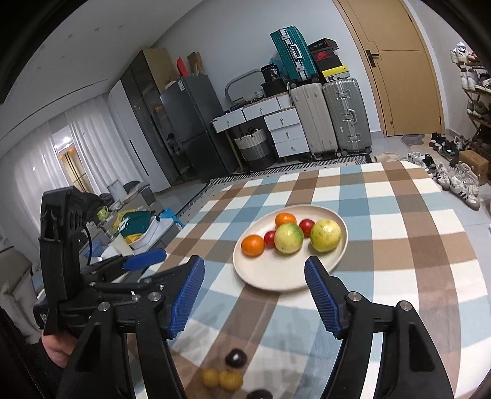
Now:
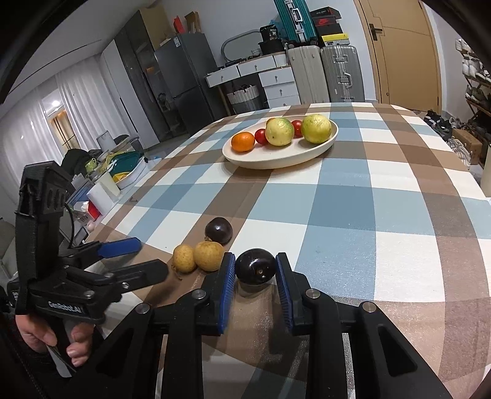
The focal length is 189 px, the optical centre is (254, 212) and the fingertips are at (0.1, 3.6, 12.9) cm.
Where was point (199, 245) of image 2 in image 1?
[222, 377]
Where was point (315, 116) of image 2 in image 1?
[325, 226]
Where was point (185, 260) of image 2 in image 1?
[211, 384]
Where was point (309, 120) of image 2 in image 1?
[319, 232]
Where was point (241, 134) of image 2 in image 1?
[250, 238]
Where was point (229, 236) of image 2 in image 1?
[244, 363]
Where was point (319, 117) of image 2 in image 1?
[329, 226]
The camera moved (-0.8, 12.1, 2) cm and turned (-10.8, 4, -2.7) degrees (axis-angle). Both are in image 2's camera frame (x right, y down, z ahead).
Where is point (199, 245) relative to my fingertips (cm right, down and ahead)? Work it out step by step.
Match in image 1: (222, 377)
Lens distortion: too large to triangulate
Estimated depth: about 15.6 cm
Right of the camera: about -4.8 cm
Down from the camera: about 2.9 cm
Offset = (right, down, depth) - fingertips = (-4.8, 2.9, 15.6) - (0.1, 3.6, 12.9) = (-4.9, -0.7, 2.7) cm
Between the fingers? no
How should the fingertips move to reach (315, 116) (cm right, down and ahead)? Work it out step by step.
Match in image 1: (325, 226)
Lens distortion: too large to triangulate
Estimated depth: about 25.1 cm
Right of the camera: about 9.4 cm
Down from the camera: about -14.7 cm
Offset = (right, down, depth) - fingertips = (9.4, -14.7, 25.1) - (0.1, 3.6, 12.9) = (9.3, -18.3, 12.2) cm
Between the fingers? no
